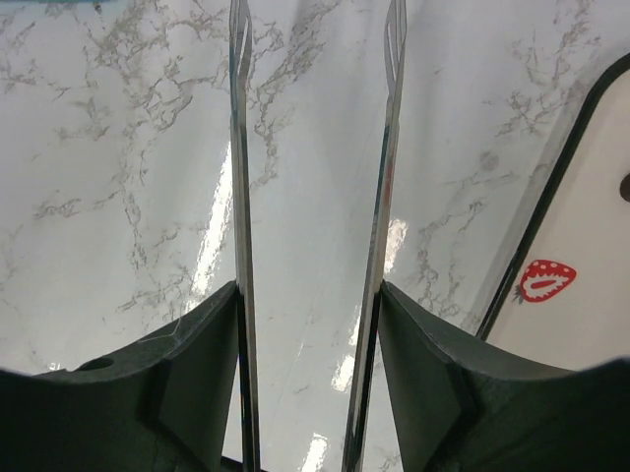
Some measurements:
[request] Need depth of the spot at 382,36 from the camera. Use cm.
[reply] 24.7 cm
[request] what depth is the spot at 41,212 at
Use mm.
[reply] 283 mm
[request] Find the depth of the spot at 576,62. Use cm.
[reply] 24.1 cm
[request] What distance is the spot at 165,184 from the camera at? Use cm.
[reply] 27.3 cm
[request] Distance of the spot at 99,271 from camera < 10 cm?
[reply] nope
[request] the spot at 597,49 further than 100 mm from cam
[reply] yep
